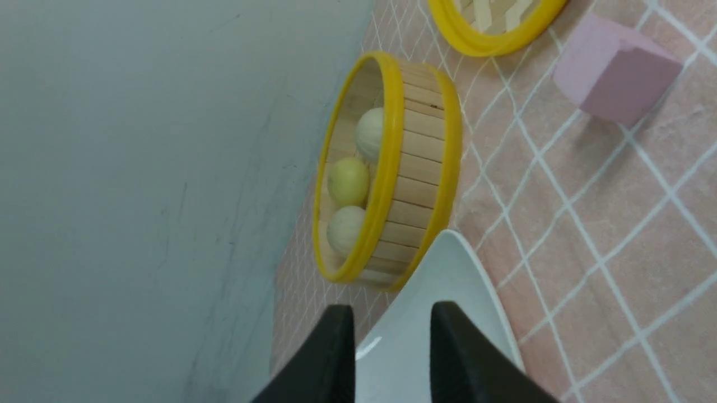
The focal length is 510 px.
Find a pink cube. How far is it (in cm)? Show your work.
Location: (616, 71)
Edge pixels: (568, 41), (656, 102)
Size in the image = √((656 - 568)² + (102 - 41)²) = 107 px
Physical size ≈ 4.9 cm
Distance from the camera = focal length · physical size / size in the image = 510 · 4.9 / 107 = 23.4 cm
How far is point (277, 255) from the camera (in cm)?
113.7
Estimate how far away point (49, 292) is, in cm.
111.6
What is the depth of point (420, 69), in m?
0.45
